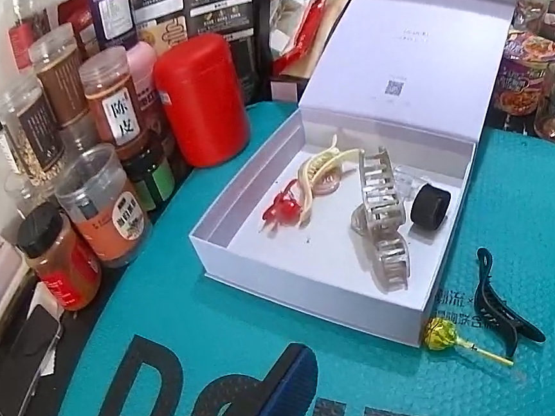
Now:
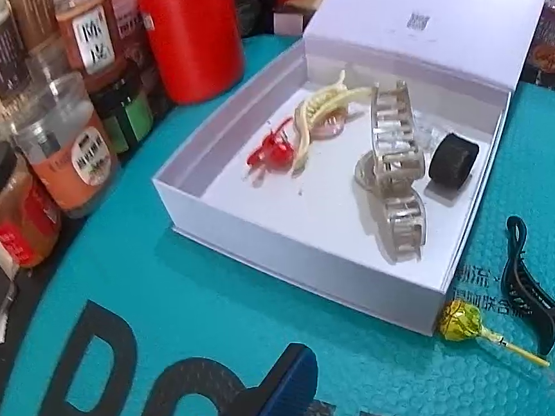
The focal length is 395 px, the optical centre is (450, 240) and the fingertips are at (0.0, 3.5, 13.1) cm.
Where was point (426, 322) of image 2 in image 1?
[413, 336]
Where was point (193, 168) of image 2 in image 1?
[219, 224]
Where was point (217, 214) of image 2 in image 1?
[241, 260]
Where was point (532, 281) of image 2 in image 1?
[498, 300]
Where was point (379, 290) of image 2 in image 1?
[375, 314]
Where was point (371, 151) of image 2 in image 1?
[362, 204]
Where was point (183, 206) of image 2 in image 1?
[213, 255]
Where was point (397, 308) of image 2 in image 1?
[390, 327]
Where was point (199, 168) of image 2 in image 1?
[224, 224]
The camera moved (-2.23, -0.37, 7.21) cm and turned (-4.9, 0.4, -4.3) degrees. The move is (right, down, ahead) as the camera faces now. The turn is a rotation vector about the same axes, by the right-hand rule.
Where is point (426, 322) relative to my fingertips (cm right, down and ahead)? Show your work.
In image 1: (413, 336)
Lens distortion: too large to triangulate
Estimated depth ~ 24.3 cm
Right of the camera = (x - centre x) * depth / focal length = (426 - 450) * 24.3 / 395 = -1.5 cm
Down from the camera = (y - centre y) * depth / focal length = (322 - 240) * 24.3 / 395 = 5.0 cm
From the fingertips = (right, down, depth) - fingertips = (-1.5, 5.0, 24.3) - (0.0, 3.5, 13.1) = (-1.5, 1.5, 11.2) cm
Would closing now pinch that exact spot? no
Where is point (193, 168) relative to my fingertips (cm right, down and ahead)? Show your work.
In image 1: (219, 224)
Lens distortion: too large to triangulate
Estimated depth ~ 25.7 cm
Right of the camera ~ -19.9 cm
Down from the camera ~ -5.6 cm
From the fingertips = (right, down, depth) - fingertips = (-19.9, -5.6, 25.7) - (0.0, 3.5, 13.1) = (-19.9, -9.1, 12.6) cm
Would closing now pinch that exact spot? no
